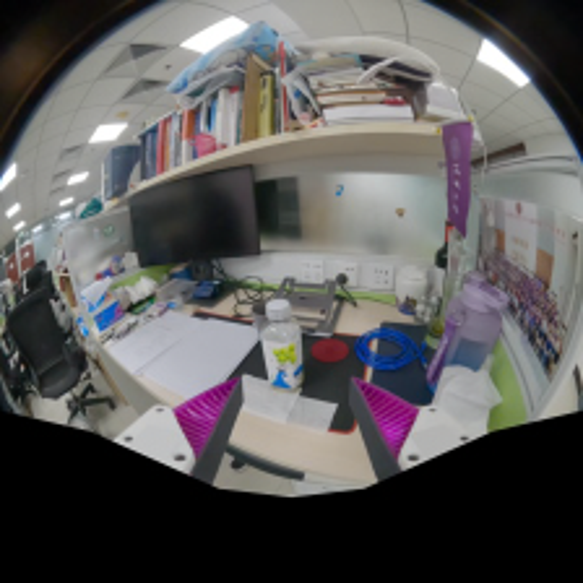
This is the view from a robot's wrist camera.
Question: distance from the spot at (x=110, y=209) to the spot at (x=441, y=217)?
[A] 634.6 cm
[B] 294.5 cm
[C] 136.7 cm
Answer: [C]

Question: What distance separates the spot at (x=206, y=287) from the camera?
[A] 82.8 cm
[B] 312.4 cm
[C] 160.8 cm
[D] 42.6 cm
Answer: [A]

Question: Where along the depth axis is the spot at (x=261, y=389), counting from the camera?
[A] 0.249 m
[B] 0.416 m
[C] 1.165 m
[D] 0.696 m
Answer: [B]

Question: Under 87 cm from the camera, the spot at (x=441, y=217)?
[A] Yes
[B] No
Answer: [A]

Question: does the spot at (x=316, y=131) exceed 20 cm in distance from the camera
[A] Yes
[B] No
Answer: [A]

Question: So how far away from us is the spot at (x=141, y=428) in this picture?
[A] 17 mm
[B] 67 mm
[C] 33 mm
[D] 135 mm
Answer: [B]

